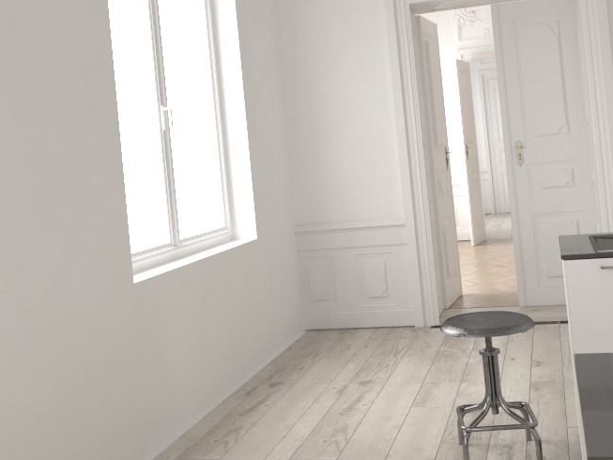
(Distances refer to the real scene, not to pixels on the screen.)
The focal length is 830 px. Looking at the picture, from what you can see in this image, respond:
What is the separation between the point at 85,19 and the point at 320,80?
288cm

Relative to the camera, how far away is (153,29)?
185 inches

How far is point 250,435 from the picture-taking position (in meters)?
4.23

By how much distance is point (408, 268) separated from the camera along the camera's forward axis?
628 cm

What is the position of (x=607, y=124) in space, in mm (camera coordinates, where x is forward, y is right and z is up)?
(5759, 2117, 740)

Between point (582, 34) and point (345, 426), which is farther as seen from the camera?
point (582, 34)

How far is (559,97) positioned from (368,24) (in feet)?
5.24

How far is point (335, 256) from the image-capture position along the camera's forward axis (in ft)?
21.1

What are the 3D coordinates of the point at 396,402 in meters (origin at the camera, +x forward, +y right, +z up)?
(4.52, 0.48, -0.91)

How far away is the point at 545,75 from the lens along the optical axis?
6381mm

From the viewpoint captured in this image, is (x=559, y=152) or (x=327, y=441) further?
(x=559, y=152)

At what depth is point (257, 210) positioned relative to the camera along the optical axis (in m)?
5.70

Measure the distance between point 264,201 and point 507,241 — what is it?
227 inches

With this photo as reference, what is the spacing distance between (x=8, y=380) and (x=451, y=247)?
464 centimetres

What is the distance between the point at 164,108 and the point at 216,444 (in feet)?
6.13

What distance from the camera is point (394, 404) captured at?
177 inches

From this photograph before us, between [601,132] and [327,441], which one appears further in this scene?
[601,132]

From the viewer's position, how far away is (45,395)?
3281mm

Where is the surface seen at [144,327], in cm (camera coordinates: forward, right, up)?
(406, -78, -46)

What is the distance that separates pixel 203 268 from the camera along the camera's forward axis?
4.77m

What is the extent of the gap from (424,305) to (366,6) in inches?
90.4

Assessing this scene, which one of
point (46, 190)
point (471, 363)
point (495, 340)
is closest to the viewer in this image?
point (46, 190)

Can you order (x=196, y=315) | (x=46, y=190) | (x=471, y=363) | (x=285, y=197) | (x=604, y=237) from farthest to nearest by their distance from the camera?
(x=285, y=197)
(x=471, y=363)
(x=196, y=315)
(x=604, y=237)
(x=46, y=190)
